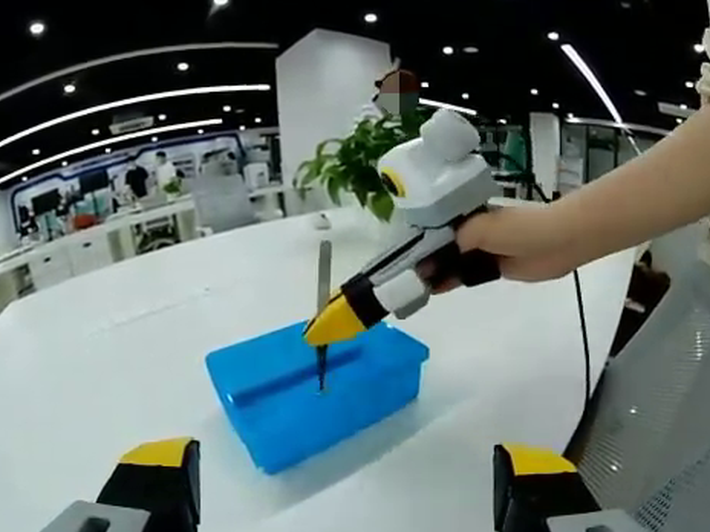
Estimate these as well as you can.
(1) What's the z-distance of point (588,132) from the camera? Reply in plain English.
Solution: Roughly 409.1 cm.
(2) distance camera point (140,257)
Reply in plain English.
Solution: Roughly 89.2 cm from the viewpoint.
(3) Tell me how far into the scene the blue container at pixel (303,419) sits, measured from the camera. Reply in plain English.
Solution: Roughly 20.0 cm from the viewpoint.
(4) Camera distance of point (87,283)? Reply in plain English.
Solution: I'd estimate 69.0 cm.
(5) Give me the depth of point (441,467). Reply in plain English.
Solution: Roughly 19.9 cm from the viewpoint.
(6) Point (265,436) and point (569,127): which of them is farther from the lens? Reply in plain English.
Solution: It would be point (569,127).
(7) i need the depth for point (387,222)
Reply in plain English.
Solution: It's 74.3 cm away.
